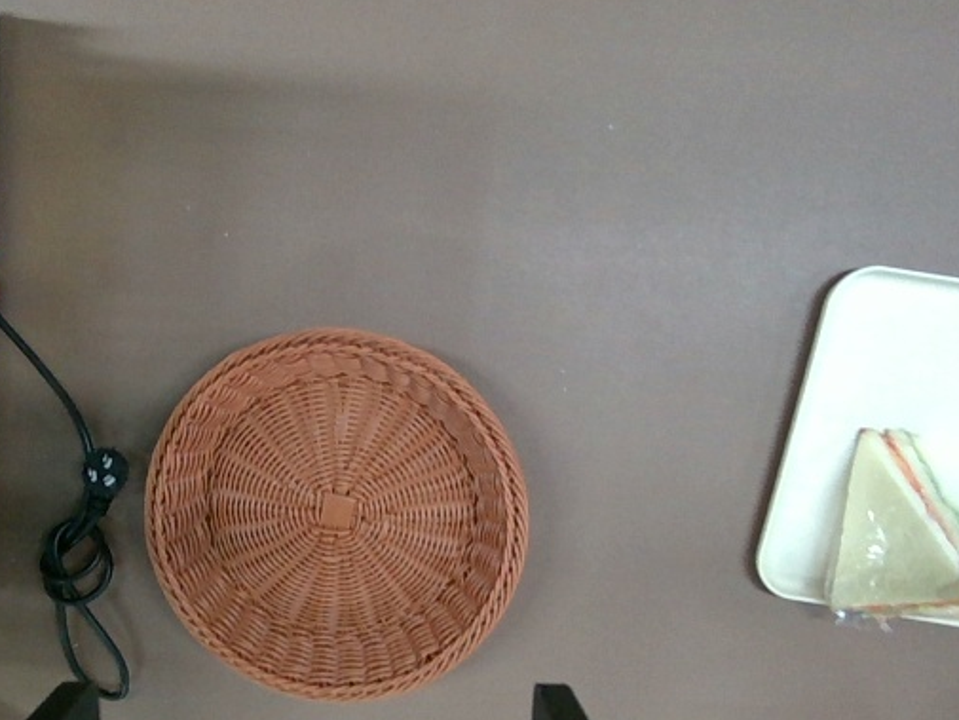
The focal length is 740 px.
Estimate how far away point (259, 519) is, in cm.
60.9
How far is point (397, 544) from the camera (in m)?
0.60
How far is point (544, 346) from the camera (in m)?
0.58
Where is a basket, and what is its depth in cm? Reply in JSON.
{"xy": [337, 515], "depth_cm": 60.1}
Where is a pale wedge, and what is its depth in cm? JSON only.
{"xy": [902, 551], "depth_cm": 58.7}
